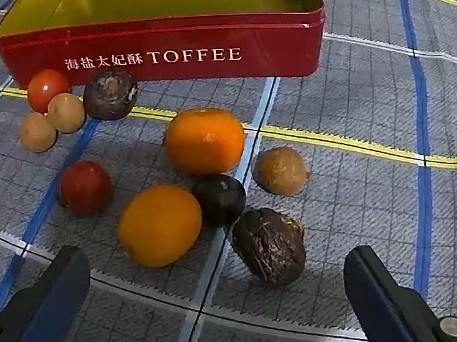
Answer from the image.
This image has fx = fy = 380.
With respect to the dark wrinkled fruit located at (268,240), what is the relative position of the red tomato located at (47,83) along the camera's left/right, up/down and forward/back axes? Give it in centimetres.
Left 13.4 cm, up 8.1 cm and forward 7.6 cm.

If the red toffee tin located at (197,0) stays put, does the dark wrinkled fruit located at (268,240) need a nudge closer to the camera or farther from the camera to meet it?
Farther.

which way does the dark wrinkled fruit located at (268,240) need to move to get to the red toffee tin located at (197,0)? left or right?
Left.

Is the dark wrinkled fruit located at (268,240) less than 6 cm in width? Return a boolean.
True

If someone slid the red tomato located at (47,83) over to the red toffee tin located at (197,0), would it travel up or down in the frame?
Up.

